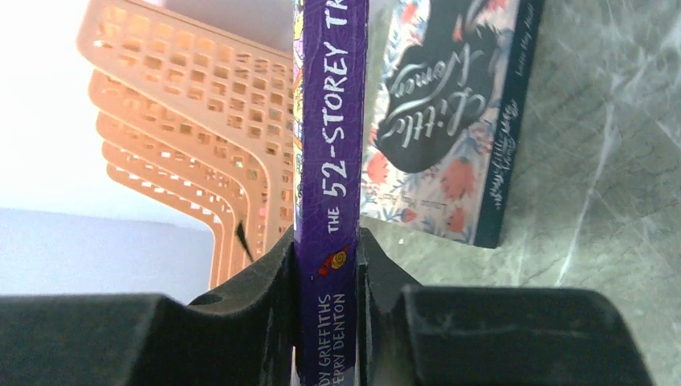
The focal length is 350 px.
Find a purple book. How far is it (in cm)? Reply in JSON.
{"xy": [329, 30], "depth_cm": 9.9}
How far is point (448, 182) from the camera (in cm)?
22.5
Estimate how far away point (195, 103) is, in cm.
34.2
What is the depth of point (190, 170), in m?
0.474
